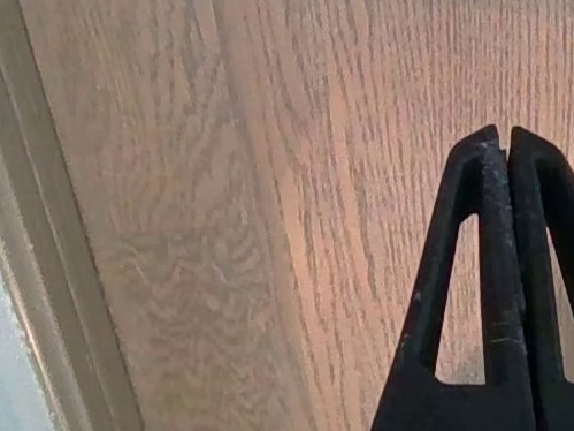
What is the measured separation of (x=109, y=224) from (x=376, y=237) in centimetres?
18.0

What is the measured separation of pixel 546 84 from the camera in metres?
0.45

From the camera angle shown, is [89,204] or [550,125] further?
[89,204]

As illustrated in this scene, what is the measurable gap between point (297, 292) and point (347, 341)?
2.14 inches

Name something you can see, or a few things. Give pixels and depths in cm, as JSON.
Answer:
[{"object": "baseboard", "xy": [4, 172], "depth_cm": 46.7}]

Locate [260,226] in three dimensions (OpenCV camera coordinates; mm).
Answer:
(-16, 7, 523)

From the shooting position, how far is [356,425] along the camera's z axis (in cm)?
58.5

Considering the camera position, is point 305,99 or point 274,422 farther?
point 274,422

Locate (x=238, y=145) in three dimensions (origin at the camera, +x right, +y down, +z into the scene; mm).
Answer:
(-29, -45, 499)

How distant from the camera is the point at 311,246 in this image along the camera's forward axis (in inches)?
20.60

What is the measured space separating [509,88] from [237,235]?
20.8 cm

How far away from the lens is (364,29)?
0.45 metres

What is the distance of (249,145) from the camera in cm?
49.8

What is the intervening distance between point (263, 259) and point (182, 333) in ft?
0.29

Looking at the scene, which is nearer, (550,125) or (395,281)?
(550,125)

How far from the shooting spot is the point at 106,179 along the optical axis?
20.65 inches

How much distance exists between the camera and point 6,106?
467 millimetres

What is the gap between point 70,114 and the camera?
508 mm
